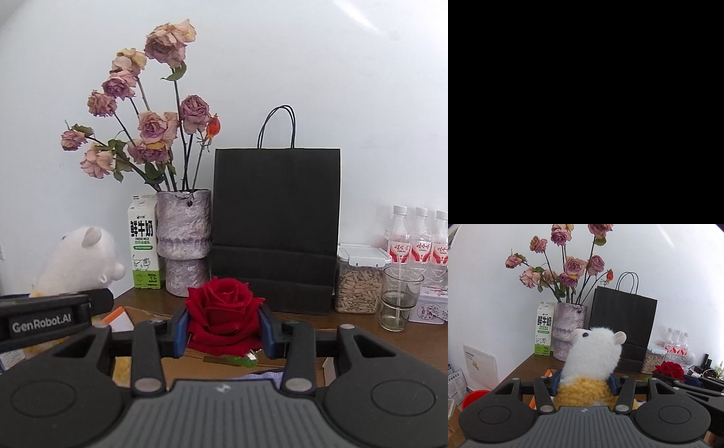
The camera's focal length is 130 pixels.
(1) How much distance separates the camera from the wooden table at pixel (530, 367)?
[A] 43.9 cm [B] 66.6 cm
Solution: A
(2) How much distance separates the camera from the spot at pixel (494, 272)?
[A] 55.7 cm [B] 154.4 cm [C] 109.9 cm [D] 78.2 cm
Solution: A
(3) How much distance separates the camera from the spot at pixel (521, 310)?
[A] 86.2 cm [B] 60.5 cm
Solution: B
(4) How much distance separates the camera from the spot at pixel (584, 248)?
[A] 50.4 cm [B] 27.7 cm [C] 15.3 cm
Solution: A
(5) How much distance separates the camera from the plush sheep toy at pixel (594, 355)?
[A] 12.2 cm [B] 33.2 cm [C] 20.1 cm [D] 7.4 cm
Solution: A
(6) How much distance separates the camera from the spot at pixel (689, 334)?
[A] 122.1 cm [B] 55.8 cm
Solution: B
